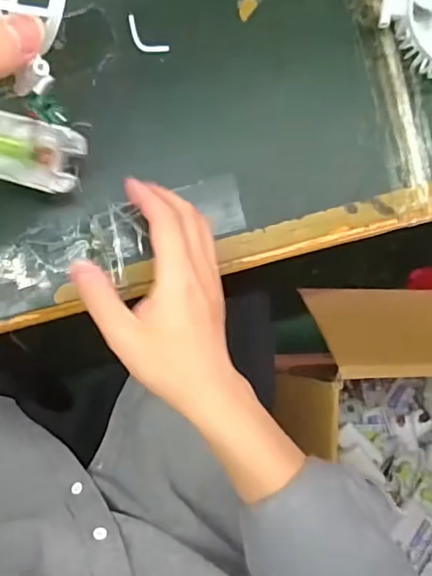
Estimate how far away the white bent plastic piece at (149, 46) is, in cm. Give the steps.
Edges: (127, 15), (169, 52)
True size ~ 4.3 cm
Apparent size = sqrt((169 - 127)**2 + (52 - 15)**2) = 56 px
Focal length ~ 540 px
Depth = focal length * true size / apparent size = 540 * 4.3 / 56 = 41.5 cm
